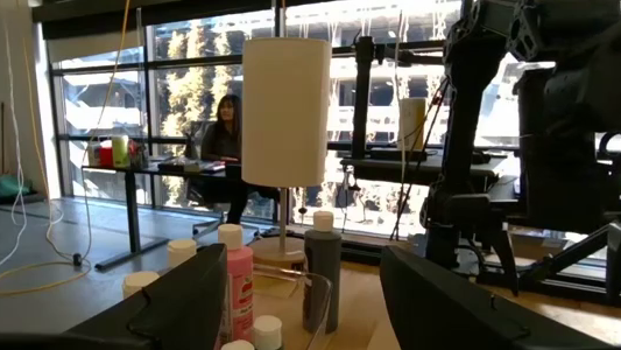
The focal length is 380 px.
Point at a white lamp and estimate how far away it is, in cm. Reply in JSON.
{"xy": [286, 62], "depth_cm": 60.7}
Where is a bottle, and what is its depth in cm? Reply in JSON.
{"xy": [323, 244], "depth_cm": 48.5}
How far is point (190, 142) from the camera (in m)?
3.71
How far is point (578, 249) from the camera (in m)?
0.60
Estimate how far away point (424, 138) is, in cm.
139.4
